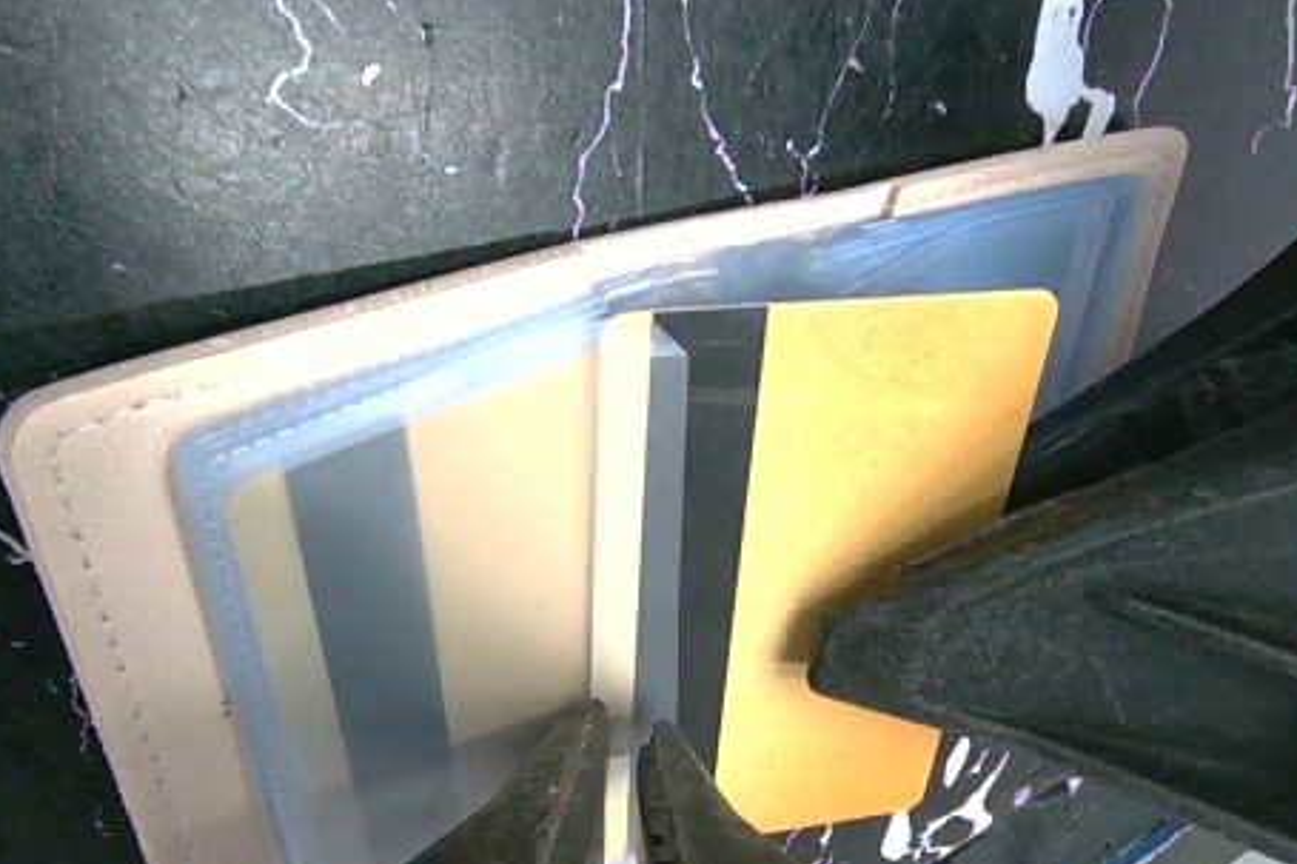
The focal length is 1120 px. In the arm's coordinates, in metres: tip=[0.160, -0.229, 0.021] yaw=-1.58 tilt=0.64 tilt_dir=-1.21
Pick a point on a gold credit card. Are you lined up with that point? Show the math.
Gold credit card: at (907, 443)
Spot straight below the gripper: (610, 731)
Error right in the picture: about 0.035 m
Error up in the picture: about 0.039 m
Picture right, in the arm's axes = (cos(yaw), sin(yaw)) = (cos(-1.58), sin(-1.58)) = (-0.009, -1.000)
Picture up, in the arm's axes = (-sin(yaw), cos(yaw)) = (1.000, -0.009)
Move = error right * picture right + error up * picture up = 0.035 * (-0.009, -1.000) + 0.039 * (1.000, -0.009) = (0.039, -0.035) m
Goal = tip + move = (0.160, -0.229) + (0.039, -0.035) = (0.199, -0.264) m
Distance to move = sqrt(0.039^2 + (-0.035)^2) = 0.052 m
Lined up (within 0.02 m)? 0.052 >= 0.02, so no
